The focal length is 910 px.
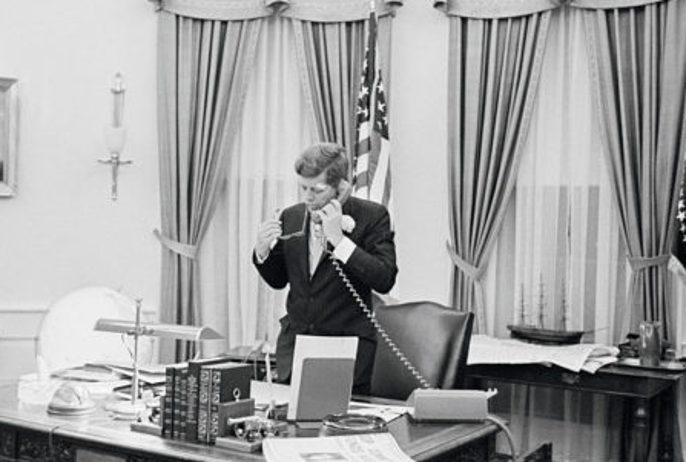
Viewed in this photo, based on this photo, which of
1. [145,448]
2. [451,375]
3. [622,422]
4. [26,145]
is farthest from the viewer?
[26,145]

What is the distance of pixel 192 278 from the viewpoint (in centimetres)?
597

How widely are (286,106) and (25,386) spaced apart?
3300mm

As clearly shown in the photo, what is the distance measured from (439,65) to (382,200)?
979 mm

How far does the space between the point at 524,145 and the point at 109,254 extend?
2784 millimetres

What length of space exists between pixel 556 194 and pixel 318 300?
2.34 meters

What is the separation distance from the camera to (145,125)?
6055 mm

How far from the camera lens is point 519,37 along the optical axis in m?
5.39

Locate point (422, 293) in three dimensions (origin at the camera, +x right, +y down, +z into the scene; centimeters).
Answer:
(50, 39, 575)

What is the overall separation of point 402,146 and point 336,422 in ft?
11.0

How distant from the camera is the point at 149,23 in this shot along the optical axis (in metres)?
6.03

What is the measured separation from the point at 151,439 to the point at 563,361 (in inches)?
100

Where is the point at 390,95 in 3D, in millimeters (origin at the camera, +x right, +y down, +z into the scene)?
(304, -865, 5812)

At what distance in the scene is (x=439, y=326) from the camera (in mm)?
3426

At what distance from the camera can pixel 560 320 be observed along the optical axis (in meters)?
5.29

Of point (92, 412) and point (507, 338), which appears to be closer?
point (92, 412)

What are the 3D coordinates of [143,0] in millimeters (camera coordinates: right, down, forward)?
(-1343, -1550, 6019)

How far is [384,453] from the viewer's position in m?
2.39

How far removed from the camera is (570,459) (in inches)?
205

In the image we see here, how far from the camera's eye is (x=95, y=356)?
17.0 ft

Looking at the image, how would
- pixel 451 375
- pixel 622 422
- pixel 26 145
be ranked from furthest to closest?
pixel 26 145 > pixel 622 422 > pixel 451 375

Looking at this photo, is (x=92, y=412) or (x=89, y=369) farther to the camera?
(x=89, y=369)

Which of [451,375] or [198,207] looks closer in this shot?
[451,375]
